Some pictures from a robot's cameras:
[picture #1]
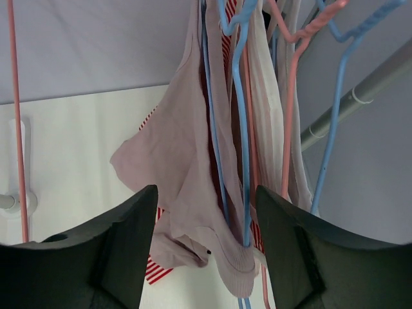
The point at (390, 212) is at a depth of 16 inches.
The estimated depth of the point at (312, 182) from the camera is 24 inches.
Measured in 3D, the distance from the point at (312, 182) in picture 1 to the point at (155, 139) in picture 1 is 15 inches.
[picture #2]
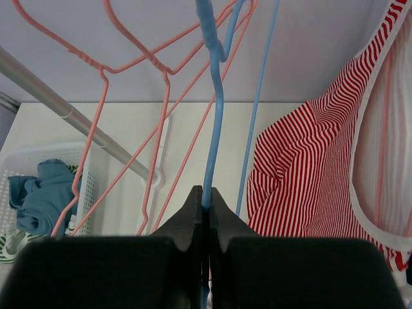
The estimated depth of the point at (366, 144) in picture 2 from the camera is 13 inches.
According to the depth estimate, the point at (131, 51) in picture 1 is 19 inches from the camera.
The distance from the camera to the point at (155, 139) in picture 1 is 22 inches.
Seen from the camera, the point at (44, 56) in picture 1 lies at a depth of 18 inches.
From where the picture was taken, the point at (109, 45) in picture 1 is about 18 inches away.
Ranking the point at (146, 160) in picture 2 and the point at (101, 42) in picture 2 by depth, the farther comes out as the point at (146, 160) in picture 2.
